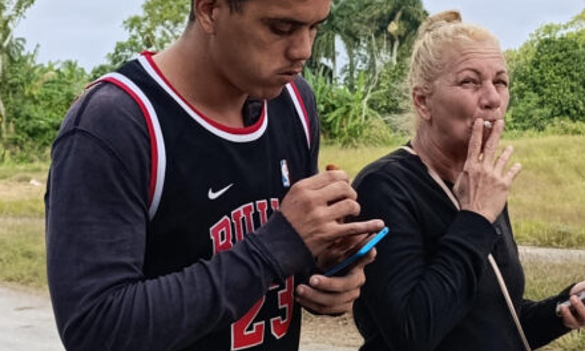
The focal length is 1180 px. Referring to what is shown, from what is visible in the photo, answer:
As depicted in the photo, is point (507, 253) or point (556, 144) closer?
point (507, 253)

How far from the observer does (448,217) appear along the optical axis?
2534 millimetres

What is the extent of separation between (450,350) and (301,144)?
0.62m

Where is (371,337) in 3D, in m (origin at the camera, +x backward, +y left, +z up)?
(-2.58, -0.17, -0.36)

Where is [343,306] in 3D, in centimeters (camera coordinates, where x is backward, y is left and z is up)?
(-200, -9, -22)

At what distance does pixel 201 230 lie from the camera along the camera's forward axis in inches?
74.1

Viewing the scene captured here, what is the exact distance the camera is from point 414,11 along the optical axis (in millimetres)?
51300

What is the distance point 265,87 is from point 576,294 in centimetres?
115

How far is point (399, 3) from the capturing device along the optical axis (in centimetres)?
5137

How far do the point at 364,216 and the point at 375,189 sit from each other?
61 mm

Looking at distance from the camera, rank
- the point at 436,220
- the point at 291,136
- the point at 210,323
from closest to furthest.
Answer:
the point at 210,323, the point at 291,136, the point at 436,220

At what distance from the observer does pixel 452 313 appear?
7.68 ft

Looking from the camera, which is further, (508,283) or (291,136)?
(508,283)

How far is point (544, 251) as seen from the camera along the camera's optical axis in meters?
14.1

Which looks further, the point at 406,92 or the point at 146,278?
the point at 406,92

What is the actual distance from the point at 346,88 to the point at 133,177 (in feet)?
115

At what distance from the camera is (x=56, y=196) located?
179 centimetres

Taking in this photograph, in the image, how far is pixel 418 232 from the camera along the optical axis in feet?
8.08

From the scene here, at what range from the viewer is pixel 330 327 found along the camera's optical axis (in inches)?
358

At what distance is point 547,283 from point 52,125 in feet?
103

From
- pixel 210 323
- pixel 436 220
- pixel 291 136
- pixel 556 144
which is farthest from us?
pixel 556 144

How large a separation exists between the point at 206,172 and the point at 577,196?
19294 millimetres

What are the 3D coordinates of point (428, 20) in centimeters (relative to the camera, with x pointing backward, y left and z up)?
(-280, -32, 37)
